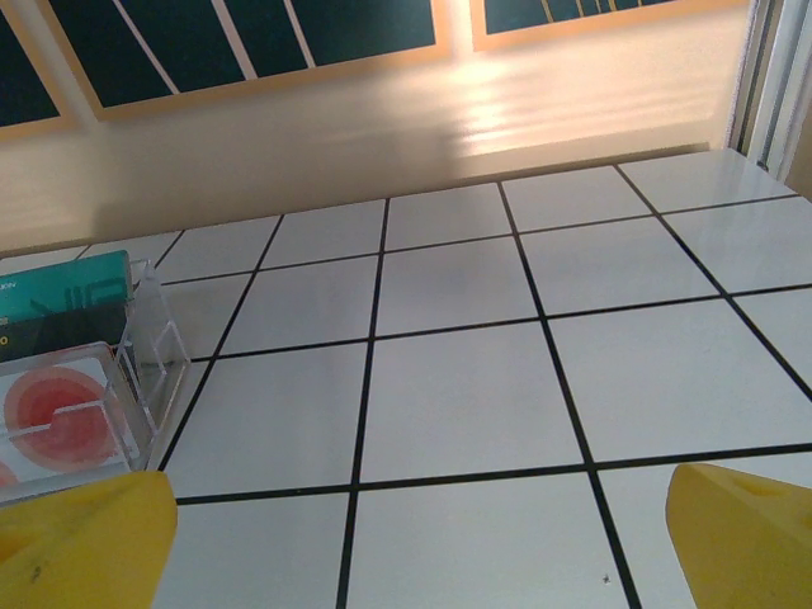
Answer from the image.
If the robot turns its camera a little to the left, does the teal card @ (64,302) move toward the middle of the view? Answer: yes
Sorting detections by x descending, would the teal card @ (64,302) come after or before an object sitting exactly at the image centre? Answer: after
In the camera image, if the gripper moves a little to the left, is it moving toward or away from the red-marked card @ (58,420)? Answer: toward
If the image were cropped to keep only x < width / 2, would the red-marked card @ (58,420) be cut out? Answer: no
